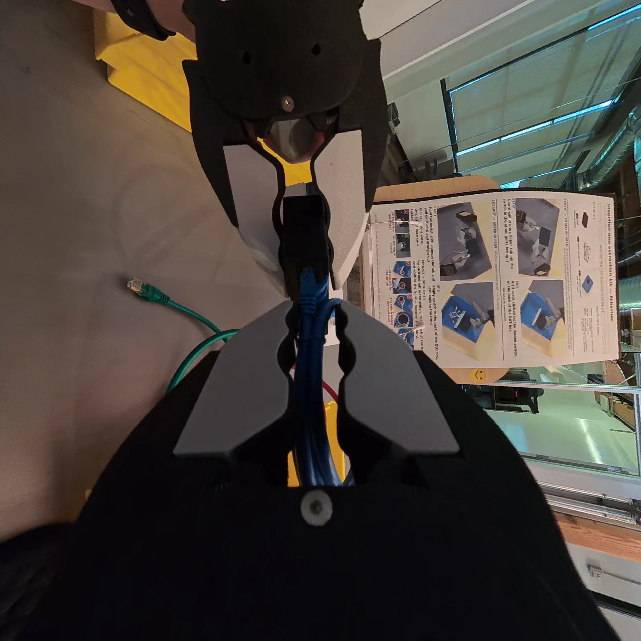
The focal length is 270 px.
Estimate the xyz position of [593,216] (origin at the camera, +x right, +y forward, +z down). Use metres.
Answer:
(0.463, 0.457, -0.177)

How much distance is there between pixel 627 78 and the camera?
339.7cm

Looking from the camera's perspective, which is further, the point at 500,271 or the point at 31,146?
the point at 500,271

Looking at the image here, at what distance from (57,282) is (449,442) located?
1.001 feet

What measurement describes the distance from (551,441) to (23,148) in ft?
16.04

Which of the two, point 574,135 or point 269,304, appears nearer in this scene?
point 269,304

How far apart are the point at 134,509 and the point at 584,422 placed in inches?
205.90

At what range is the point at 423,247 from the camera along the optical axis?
0.45m

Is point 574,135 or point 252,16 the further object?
point 574,135

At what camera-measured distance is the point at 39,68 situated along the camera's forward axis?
0.22 metres

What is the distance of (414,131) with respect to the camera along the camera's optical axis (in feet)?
13.41

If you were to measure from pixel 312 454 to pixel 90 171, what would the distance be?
0.32 metres

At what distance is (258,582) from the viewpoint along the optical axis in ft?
0.14

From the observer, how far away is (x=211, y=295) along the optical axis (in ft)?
1.16

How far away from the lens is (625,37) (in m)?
2.91

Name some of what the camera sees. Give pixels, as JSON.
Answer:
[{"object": "blue cord", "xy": [312, 346]}]

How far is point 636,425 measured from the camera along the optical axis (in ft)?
9.23

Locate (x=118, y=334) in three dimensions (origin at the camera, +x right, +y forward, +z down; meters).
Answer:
(-0.196, 0.261, 0.013)
